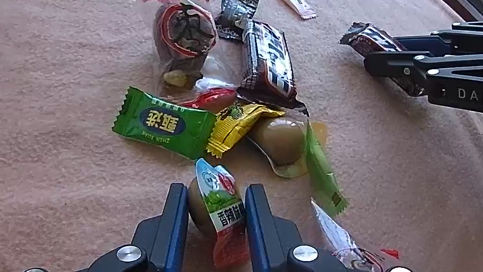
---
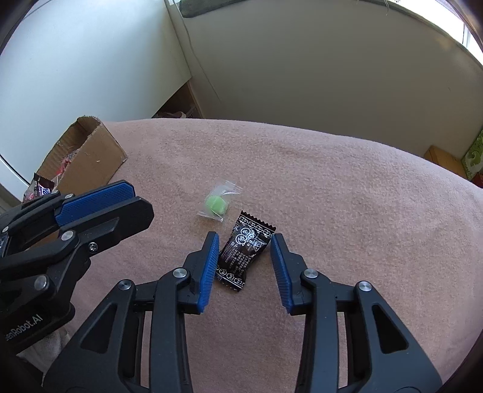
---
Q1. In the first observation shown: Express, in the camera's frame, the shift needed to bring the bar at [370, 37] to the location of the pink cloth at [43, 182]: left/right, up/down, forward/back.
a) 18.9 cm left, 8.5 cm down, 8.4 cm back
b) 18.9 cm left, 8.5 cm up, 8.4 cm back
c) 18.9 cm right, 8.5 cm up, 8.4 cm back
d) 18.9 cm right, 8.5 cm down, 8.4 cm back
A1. a

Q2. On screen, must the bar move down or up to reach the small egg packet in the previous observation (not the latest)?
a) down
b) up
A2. a

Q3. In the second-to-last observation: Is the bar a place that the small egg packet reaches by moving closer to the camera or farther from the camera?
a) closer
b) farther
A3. b

